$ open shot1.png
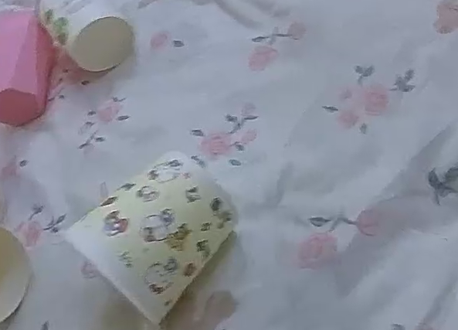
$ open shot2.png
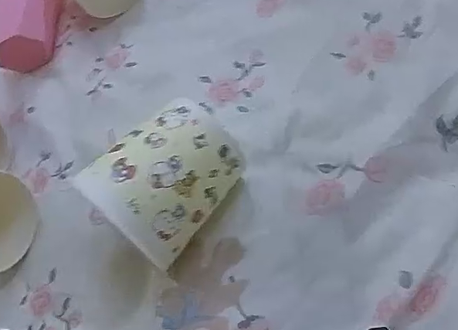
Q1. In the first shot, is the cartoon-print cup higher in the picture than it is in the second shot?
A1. no

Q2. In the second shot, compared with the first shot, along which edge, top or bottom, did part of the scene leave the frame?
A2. top

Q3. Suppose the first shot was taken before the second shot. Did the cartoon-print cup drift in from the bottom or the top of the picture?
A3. the bottom

